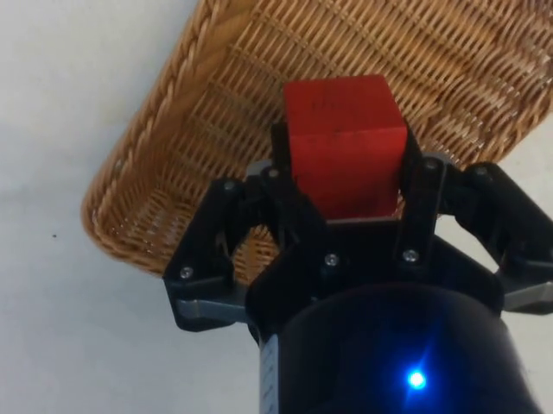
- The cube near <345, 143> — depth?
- 7.4 in
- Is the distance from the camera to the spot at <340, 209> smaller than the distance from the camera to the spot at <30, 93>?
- yes
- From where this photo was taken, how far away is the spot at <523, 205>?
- 6.4 in
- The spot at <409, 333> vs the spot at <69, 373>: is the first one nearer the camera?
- yes
